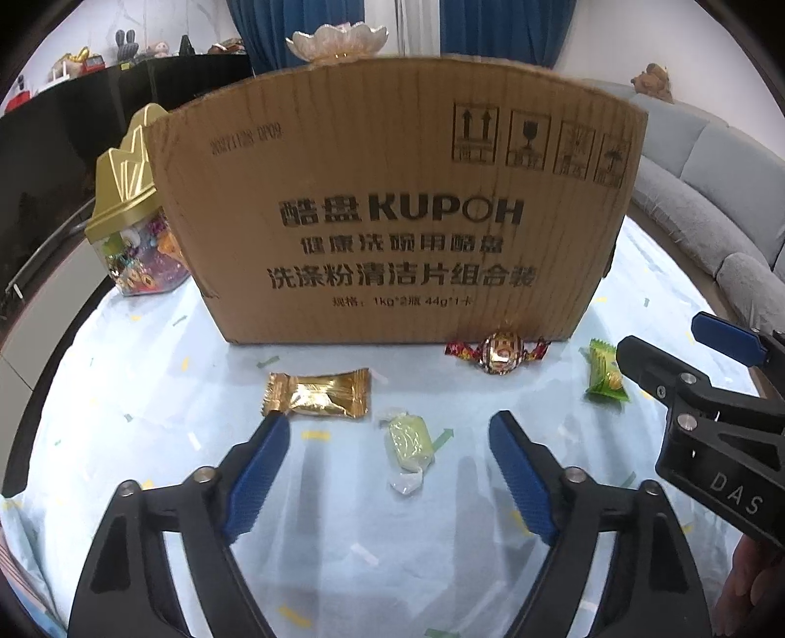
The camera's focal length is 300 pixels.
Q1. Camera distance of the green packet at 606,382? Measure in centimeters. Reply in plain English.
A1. The range from the camera to the green packet at 606,382 is 14.1 cm.

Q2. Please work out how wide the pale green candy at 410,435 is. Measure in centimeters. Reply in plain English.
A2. The real-world width of the pale green candy at 410,435 is close to 1.7 cm.

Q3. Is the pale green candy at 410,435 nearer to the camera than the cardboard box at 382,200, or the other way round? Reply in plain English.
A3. Between the pale green candy at 410,435 and the cardboard box at 382,200, the nearer to the camera turns out to be the cardboard box.

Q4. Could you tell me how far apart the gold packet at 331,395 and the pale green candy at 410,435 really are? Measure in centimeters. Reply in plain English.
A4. The distance of the gold packet at 331,395 from the pale green candy at 410,435 is about 4.7 cm.

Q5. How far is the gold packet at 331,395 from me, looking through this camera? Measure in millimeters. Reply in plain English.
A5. The camera is separated from the gold packet at 331,395 by 154 mm.

